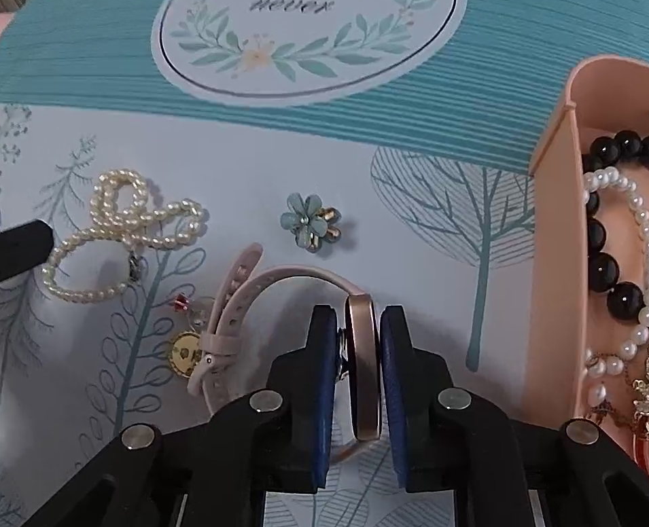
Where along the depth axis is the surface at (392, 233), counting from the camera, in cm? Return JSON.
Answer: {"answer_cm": 16.3}
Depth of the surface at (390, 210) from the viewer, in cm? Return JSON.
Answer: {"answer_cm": 16.6}
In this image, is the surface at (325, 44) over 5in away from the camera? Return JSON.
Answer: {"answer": true}
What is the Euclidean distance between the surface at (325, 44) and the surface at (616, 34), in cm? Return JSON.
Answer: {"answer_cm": 18.4}
